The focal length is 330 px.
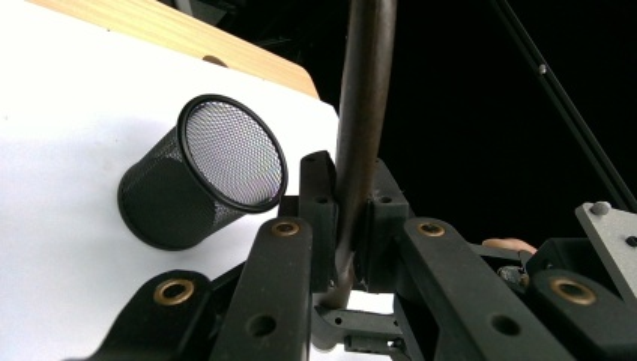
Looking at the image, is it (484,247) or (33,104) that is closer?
(484,247)

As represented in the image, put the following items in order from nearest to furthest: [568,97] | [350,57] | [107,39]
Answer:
[350,57] < [107,39] < [568,97]

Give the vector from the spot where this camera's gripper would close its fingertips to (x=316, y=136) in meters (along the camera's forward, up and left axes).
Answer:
(0.413, 0.074, 0.013)

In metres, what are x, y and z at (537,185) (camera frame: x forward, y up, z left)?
(0.890, -0.013, -0.601)

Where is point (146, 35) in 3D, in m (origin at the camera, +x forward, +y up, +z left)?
(0.368, 0.165, 0.195)

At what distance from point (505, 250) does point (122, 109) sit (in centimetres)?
31.0

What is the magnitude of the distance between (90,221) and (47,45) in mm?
148

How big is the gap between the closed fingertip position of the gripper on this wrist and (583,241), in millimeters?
114

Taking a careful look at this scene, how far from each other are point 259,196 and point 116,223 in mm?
106

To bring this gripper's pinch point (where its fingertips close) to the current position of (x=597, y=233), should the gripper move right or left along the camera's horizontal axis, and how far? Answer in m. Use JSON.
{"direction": "right", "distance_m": 0.099}

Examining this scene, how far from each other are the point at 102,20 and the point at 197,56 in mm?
109

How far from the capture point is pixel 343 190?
0.291 feet

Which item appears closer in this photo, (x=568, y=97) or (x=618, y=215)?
(x=618, y=215)

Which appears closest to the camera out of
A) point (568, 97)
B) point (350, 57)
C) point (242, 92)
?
point (350, 57)

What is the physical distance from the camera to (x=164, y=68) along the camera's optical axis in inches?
13.27

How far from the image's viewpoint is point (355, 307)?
0.408 meters

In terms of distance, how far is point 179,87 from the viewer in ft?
1.124

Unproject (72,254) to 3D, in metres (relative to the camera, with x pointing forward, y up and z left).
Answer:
(0.210, -0.048, 0.159)

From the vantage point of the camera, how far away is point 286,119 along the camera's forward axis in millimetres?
473

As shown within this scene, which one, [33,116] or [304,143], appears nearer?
[33,116]

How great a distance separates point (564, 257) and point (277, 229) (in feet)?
0.450

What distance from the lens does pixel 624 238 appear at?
12.7cm

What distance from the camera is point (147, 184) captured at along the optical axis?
22.0 centimetres

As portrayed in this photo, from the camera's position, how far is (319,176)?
103 mm

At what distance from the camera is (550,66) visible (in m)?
0.868

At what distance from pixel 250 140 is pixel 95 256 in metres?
0.135

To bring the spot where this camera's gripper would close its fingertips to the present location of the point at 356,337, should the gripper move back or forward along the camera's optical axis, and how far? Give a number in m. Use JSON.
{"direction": "forward", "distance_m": 0.037}
